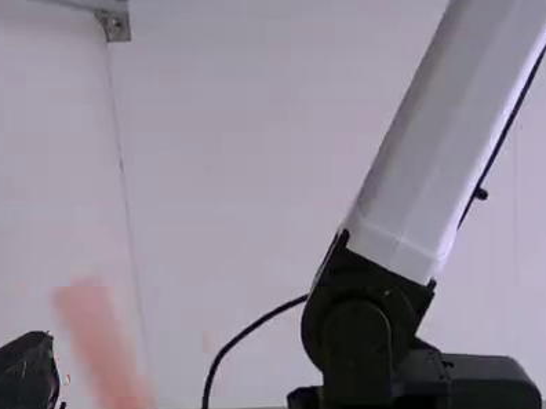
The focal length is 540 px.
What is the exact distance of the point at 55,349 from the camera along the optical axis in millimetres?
661

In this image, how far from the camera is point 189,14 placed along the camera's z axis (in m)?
0.778

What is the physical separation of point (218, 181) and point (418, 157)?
58.8cm

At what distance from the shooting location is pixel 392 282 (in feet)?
0.892

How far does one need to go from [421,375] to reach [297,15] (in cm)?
59.6

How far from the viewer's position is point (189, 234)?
863 millimetres

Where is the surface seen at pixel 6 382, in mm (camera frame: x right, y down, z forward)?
(-39, 26, 85)

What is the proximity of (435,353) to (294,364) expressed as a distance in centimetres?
62.2

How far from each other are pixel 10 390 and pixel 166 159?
0.766m

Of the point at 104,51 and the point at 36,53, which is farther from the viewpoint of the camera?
the point at 104,51

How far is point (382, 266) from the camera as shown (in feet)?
0.893

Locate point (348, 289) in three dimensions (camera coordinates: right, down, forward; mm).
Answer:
(38, 43, 276)

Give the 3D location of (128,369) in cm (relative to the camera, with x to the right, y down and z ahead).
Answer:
(-21.7, 24.9, 85.9)

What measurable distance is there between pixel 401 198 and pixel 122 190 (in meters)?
0.651

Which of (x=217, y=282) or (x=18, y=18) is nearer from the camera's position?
(x=18, y=18)

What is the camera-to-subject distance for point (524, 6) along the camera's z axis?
9.83 inches

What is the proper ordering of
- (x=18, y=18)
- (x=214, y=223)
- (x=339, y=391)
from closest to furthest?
(x=339, y=391) → (x=18, y=18) → (x=214, y=223)

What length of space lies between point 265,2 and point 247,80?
0.116 m

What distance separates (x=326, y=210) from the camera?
0.829 metres

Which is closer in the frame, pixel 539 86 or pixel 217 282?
pixel 539 86

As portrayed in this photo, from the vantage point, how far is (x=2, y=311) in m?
0.565

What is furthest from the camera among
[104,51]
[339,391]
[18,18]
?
[104,51]

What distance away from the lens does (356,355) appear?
27.6 cm
